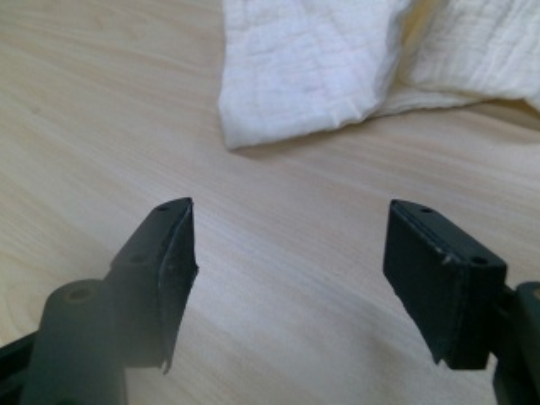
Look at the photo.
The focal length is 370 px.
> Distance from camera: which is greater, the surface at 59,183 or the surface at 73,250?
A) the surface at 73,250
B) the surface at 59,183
B)
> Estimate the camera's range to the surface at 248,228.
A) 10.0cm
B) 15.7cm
B)
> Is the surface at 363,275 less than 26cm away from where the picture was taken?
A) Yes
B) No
A)
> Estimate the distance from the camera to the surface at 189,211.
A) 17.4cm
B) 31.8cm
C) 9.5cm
C)
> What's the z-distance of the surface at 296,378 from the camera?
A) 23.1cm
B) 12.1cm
B)
